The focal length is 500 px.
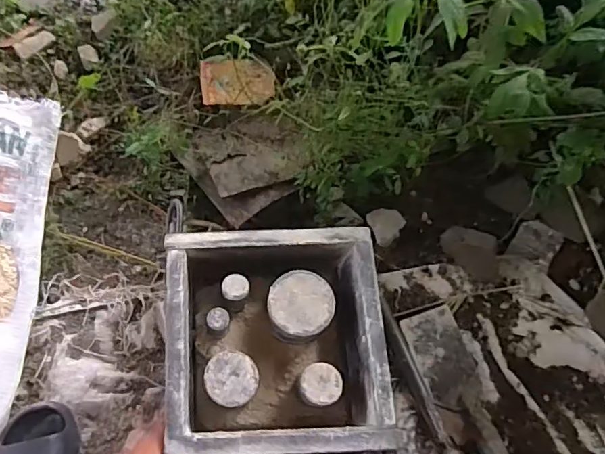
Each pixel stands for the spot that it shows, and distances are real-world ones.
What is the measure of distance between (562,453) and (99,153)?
0.756 m

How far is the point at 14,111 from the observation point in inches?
28.17

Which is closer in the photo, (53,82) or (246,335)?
(246,335)

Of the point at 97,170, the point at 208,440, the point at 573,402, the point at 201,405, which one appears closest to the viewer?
the point at 208,440

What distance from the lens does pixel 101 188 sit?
743 mm

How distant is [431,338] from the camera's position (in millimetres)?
687

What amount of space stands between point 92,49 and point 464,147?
608mm

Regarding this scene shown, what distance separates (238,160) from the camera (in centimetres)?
72.7

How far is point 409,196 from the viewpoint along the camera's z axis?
2.501ft

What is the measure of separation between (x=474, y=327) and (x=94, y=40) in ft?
2.434

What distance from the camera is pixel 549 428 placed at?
2.190ft

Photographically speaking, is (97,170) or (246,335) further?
(97,170)

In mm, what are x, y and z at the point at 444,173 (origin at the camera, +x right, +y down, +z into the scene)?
(195, -75, 752)

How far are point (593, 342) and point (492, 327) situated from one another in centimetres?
11.5

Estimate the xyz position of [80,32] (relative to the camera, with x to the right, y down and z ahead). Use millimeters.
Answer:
(-382, -333, 820)

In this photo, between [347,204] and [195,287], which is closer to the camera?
[195,287]

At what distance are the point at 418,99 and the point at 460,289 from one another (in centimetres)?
26.8

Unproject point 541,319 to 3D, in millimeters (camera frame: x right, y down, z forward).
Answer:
(306, 122, 712)

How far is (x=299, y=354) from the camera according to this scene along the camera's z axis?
60.9cm

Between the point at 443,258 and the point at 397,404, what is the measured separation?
0.209m

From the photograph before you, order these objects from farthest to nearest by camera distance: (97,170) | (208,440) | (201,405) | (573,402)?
(97,170), (573,402), (201,405), (208,440)

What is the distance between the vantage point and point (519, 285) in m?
0.727

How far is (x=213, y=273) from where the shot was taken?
64.8 centimetres
